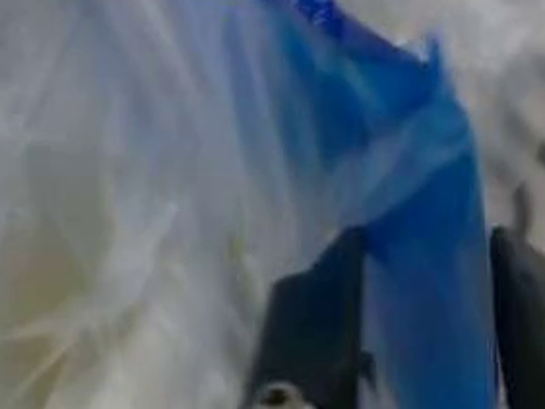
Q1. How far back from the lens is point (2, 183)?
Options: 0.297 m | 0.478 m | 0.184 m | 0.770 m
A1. 0.184 m

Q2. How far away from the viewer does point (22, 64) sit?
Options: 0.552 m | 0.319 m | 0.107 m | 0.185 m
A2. 0.185 m

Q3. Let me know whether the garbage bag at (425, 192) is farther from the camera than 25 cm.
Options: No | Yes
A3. No

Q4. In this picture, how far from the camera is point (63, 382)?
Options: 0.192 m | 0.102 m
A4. 0.192 m

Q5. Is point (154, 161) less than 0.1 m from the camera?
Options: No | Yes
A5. No

